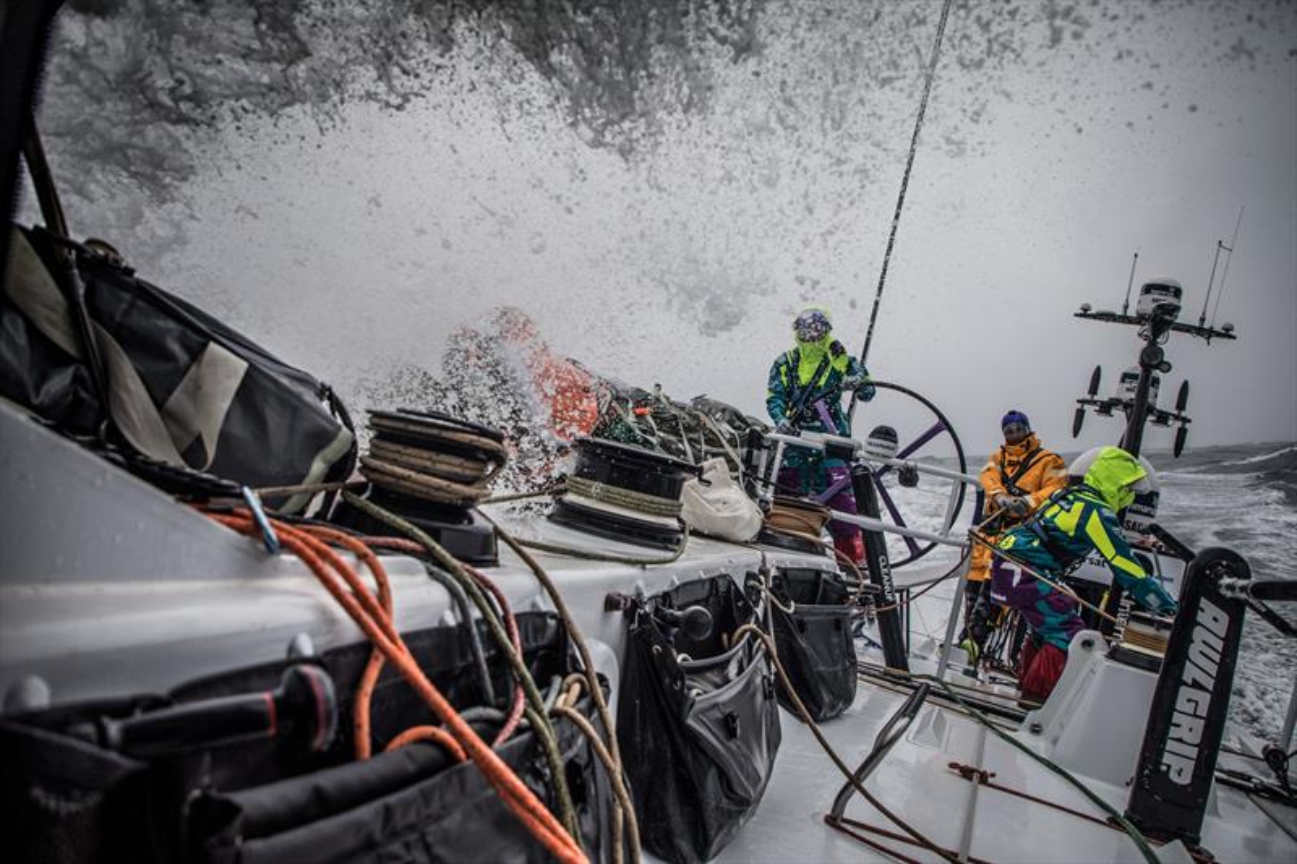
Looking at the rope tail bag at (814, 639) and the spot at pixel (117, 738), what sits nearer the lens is the spot at pixel (117, 738).
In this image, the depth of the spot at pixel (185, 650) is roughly 0.945 m.
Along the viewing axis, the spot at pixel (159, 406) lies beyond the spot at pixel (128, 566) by 0.489 m.
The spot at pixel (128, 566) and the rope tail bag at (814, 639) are 2.241 m apart.
